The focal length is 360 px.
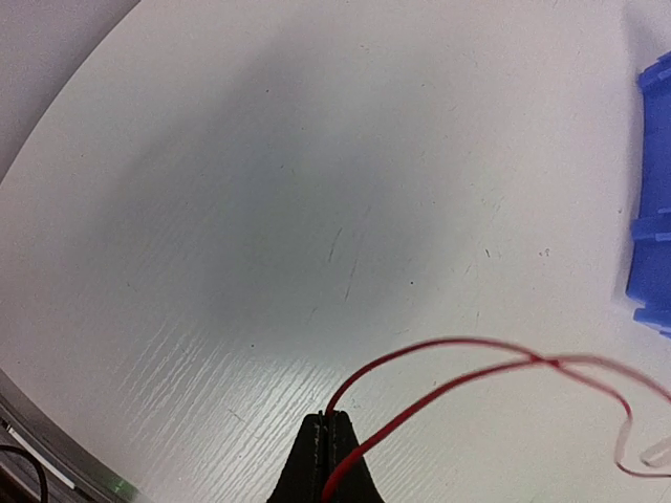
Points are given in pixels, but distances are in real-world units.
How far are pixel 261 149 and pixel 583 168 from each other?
0.678 feet

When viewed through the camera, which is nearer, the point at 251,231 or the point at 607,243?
the point at 251,231

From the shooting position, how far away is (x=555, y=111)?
0.192 m

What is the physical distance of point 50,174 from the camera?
0.159m

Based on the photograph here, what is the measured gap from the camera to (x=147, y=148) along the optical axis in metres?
0.166

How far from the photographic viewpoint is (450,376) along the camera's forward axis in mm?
180

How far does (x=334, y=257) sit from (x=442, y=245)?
0.058 m

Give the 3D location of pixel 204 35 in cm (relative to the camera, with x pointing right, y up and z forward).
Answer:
(-6.8, 12.0, 17.0)

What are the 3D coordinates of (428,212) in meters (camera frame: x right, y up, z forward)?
(0.053, 0.018, 0.180)

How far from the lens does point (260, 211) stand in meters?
0.172

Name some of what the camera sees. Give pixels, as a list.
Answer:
- dark red cable (535, 362)

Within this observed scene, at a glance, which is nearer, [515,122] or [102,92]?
[102,92]

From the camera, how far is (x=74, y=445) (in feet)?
0.513

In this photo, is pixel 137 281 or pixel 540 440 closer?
pixel 137 281

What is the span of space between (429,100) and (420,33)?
47 millimetres

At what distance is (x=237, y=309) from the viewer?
0.555ft

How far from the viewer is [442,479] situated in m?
0.179
